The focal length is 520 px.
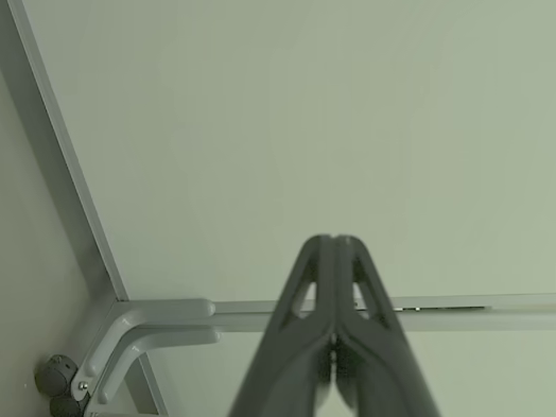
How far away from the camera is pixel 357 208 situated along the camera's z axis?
0.813m

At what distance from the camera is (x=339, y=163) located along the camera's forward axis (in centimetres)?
77.6

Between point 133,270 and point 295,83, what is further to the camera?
point 133,270

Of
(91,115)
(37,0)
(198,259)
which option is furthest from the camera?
(198,259)

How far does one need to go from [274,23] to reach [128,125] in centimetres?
26.4

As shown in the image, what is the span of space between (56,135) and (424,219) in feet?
1.886

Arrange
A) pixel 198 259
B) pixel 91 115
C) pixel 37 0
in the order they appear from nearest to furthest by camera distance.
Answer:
pixel 37 0 < pixel 91 115 < pixel 198 259

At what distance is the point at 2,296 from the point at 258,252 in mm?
381

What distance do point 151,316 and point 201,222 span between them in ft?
0.736

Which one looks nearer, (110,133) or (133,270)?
(110,133)

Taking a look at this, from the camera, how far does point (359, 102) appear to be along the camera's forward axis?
723 millimetres

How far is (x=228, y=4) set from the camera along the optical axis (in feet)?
2.212

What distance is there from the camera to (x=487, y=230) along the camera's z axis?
31.71 inches

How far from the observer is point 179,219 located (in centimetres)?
86.2

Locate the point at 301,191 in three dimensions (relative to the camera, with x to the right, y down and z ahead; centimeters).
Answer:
(3.8, -2.6, 81.0)

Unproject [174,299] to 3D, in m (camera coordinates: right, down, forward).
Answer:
(-0.186, 0.166, 0.958)

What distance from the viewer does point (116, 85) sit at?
0.752 metres

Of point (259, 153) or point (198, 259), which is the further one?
point (198, 259)

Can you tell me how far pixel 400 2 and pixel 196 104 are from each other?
1.008 feet

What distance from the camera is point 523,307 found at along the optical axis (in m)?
0.878

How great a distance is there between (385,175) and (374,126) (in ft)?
0.267

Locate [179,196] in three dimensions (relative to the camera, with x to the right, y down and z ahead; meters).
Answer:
(-0.153, -0.018, 0.839)

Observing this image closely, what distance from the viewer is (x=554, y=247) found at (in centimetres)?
80.6
